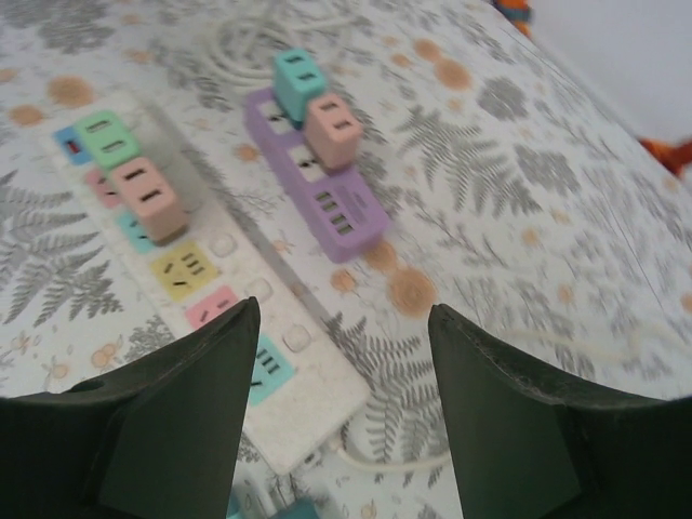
With the camera turned upside down around its lens axis, which side of the teal block-shaped plastic plug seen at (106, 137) would the white power strip be on, right or left?
Left.

If a detector's box for the teal block-shaped plastic plug landed squarely on the white power strip, is the box displaced to the left or right of where it belongs?
Right.

With y measured upward from the image's bottom edge, is the y of the white power strip greater than the y of the teal block-shaped plastic plug?
No.

